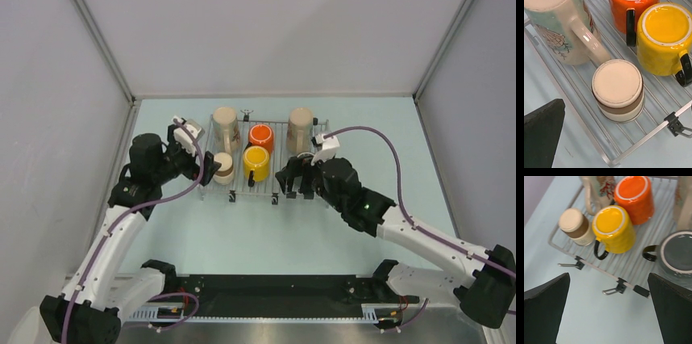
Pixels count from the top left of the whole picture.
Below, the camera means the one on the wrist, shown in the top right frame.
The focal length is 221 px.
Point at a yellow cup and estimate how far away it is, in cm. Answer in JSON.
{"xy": [666, 36], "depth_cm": 30.0}
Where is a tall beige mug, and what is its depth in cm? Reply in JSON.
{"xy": [558, 10], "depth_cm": 26.8}
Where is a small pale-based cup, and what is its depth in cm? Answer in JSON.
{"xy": [617, 90], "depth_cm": 27.6}
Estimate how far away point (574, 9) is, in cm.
28.4
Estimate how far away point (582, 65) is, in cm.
43.1
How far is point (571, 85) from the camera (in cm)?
41.5
